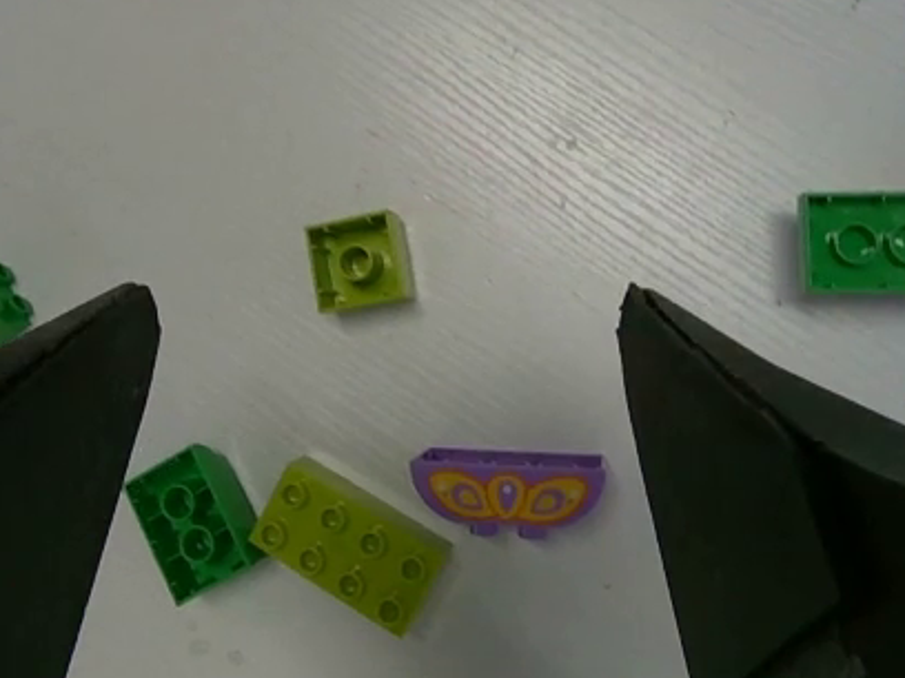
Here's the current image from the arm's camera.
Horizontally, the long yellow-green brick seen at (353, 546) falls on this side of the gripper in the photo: left
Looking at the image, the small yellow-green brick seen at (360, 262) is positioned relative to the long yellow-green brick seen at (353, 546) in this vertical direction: up.
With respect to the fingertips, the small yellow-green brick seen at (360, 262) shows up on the left side of the frame.
